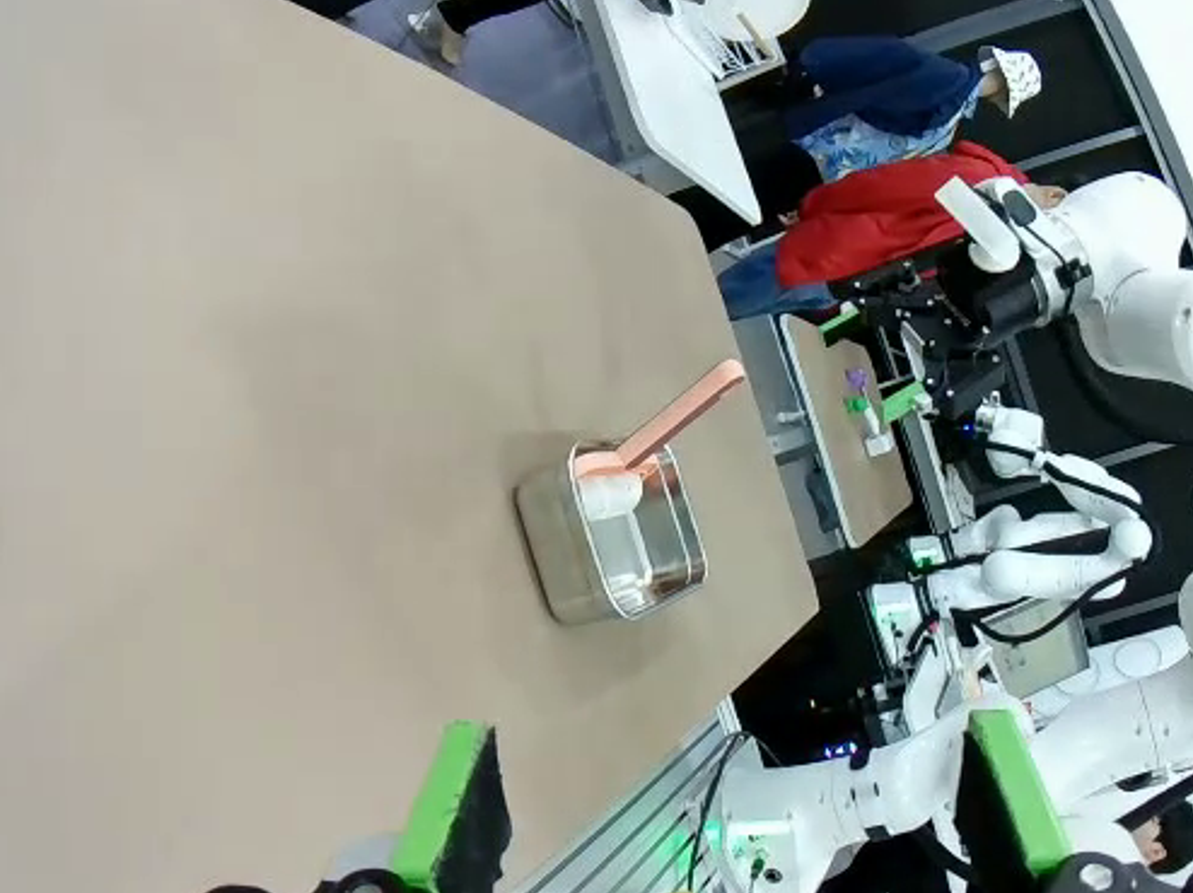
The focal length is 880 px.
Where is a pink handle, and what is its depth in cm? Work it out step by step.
Pixel: (725, 377)
Opposite edges: (620, 462), (740, 364)
Span in pixels = sqrt((740 - 620)^2 + (462 - 364)^2) = 155 px
True span: about 11.1 cm
Depth = focal length * true span / span in pixels = 880 * 11.1 / 155 = 63.0 cm
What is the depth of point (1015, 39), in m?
3.946
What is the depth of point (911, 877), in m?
2.244
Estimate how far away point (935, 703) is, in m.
2.334
